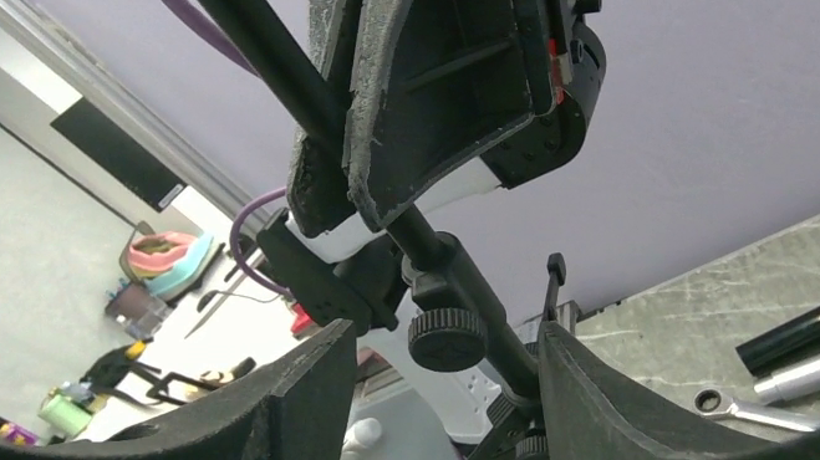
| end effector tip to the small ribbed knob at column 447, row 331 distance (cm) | 0.3 |
